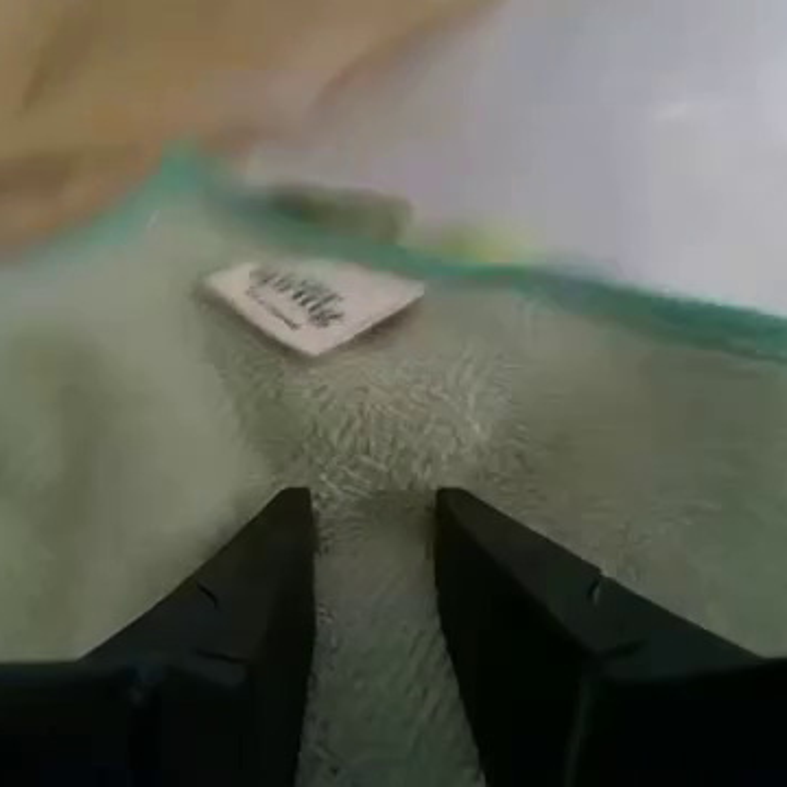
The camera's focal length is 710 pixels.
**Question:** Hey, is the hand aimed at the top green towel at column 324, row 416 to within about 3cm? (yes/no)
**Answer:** yes

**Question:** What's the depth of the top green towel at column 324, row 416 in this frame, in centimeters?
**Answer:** 11.8

